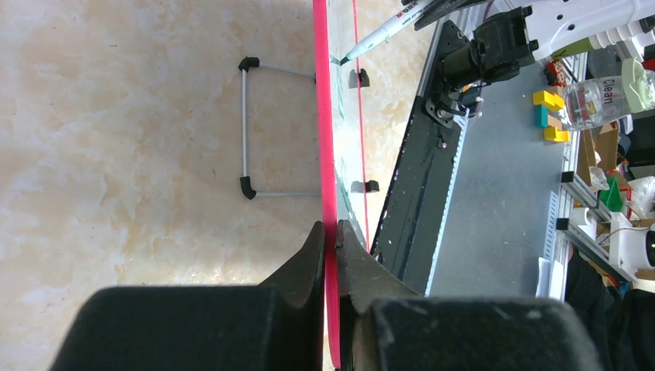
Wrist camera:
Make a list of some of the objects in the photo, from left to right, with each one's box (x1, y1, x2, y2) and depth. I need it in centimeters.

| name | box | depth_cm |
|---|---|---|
| yellow block | [533, 90, 565, 112] | 78.0 |
| teal block | [535, 104, 548, 129] | 76.7 |
| yellow block | [544, 126, 570, 142] | 78.4 |
| clear plastic bottle | [562, 60, 655, 131] | 80.5 |
| cardboard box | [577, 121, 619, 186] | 102.0 |
| white plastic bag | [589, 166, 609, 190] | 93.7 |
| green plastic object | [599, 178, 623, 212] | 93.8 |

